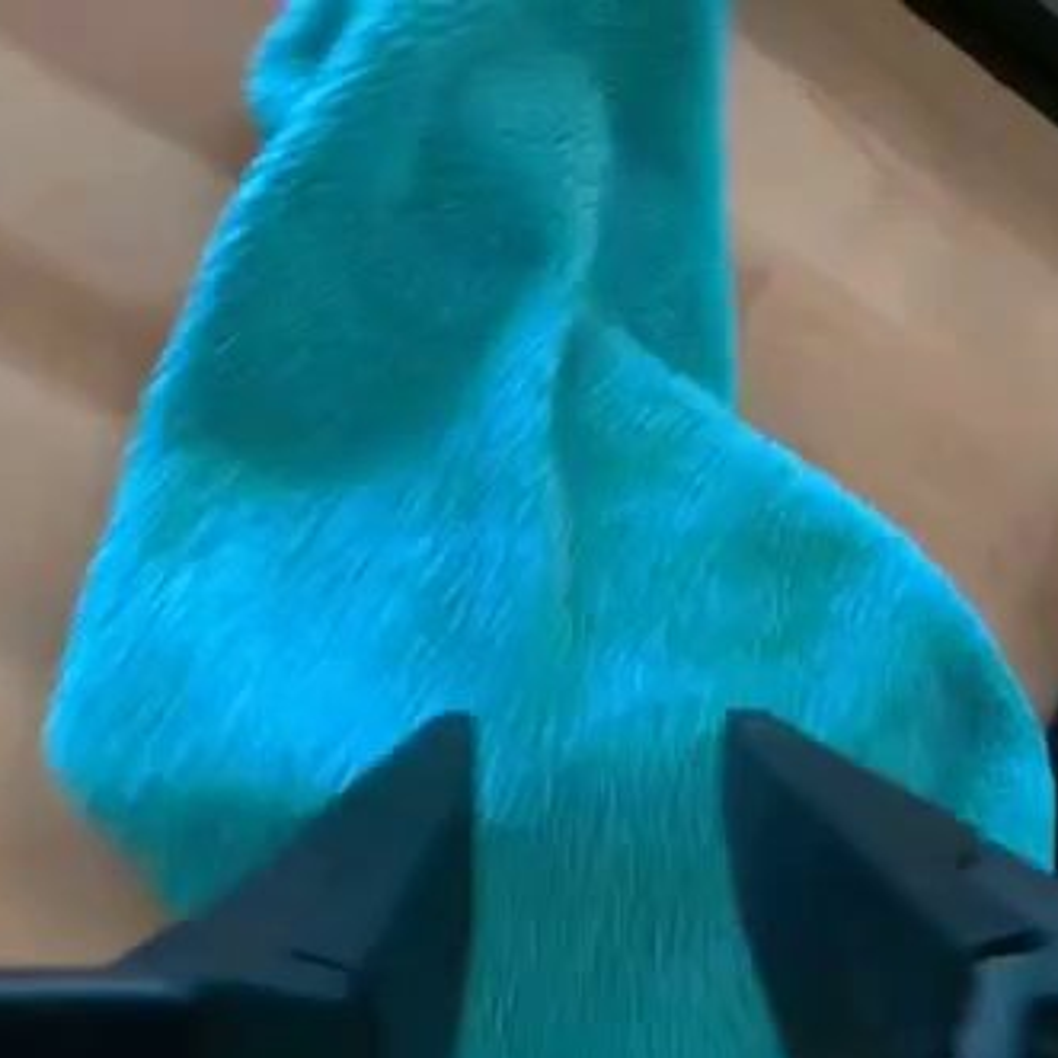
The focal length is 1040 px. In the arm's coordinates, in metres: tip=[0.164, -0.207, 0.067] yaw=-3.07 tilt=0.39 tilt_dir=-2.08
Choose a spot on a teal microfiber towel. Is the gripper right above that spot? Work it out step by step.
Teal microfiber towel: pixel (465, 516)
Where the gripper would land: (515, 687)
Gap right in the picture ≈ -0.007 m
Gap up in the picture ≈ 0.027 m
Picture right, in the arm's axes = (cos(yaw), sin(yaw)) = (cos(-3.07), sin(-3.07)) = (-0.997, -0.072)
Picture up, in the arm's axes = (-sin(yaw), cos(yaw)) = (0.072, -0.997)
Move = gap right · picture right + gap up · picture up = -0.007 · (-0.997, -0.072) + 0.027 · (0.072, -0.997) = (0.009, -0.026) m
New position = tip + move = (0.164, -0.207) + (0.009, -0.026) = (0.173, -0.233) m
Length of the move = √(0.009² + (-0.026)²) = 0.028 m
Lined up (within 0.02 m)? 0.028 ≥ 0.02, so no
